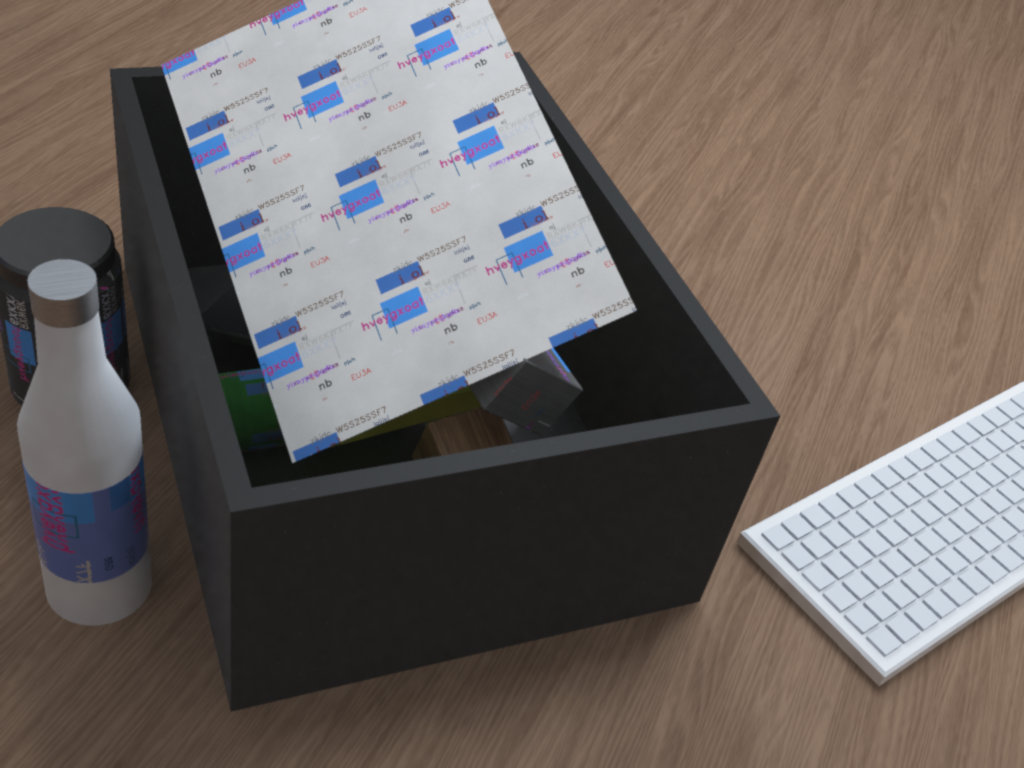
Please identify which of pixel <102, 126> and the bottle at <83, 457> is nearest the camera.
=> The bottle at <83, 457>
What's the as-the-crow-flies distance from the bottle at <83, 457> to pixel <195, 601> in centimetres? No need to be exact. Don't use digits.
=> Fifteen centimetres
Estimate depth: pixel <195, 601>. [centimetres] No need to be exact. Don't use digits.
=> Seventy-one centimetres
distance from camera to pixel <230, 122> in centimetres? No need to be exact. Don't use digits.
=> Seventy-six centimetres
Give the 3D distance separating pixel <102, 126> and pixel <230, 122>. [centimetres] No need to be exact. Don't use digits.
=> Thirty-five centimetres
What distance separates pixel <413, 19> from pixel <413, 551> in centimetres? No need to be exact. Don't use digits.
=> Thirty-five centimetres
